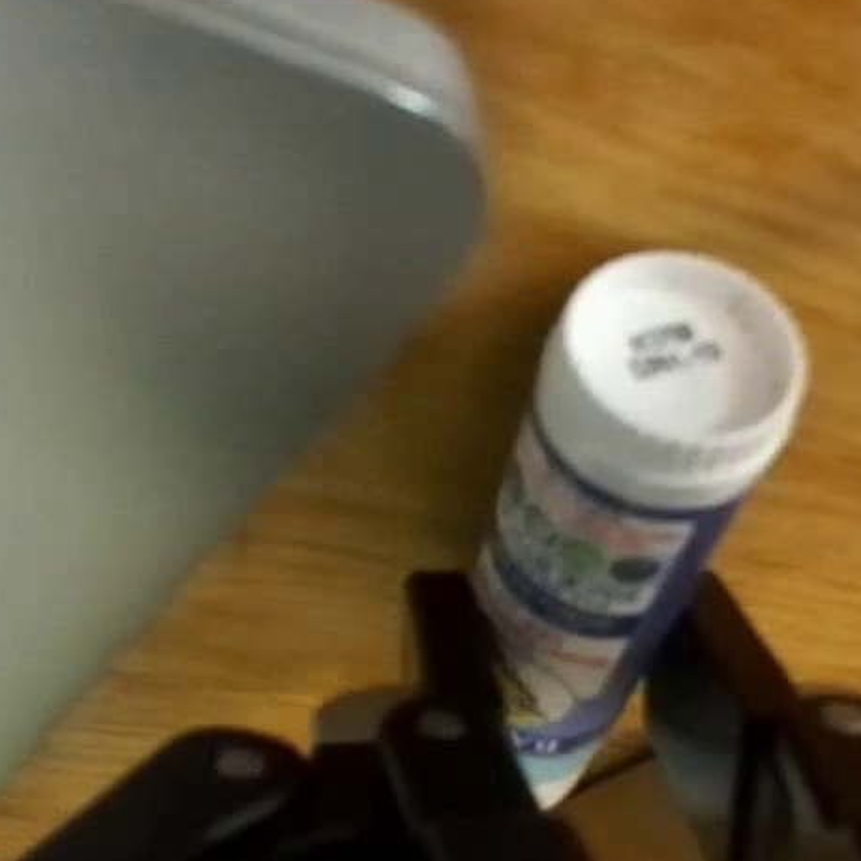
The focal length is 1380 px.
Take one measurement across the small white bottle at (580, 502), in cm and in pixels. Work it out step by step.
Actual size ≈ 2.1 cm
Endpoints: (509, 460), (702, 574)
Size in pixels = √((702 - 509)² + (574 - 460)²) = 224 px
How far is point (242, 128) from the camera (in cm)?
9.6
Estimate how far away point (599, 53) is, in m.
0.108
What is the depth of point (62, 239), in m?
0.103
